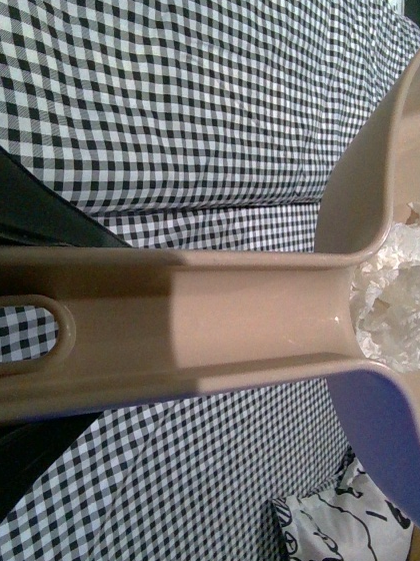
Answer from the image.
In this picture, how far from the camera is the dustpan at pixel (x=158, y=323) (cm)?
9.1 cm
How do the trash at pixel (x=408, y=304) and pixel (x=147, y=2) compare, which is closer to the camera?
the trash at pixel (x=408, y=304)
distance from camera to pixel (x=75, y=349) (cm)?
8.1 cm
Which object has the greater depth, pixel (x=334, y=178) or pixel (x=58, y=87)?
pixel (x=334, y=178)
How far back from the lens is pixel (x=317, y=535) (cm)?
79.6 cm
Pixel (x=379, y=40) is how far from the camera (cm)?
92.5 cm
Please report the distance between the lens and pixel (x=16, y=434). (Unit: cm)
6.5 cm
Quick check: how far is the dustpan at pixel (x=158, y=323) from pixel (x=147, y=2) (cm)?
48.6 cm
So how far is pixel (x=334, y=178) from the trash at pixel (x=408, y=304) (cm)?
6.0 cm
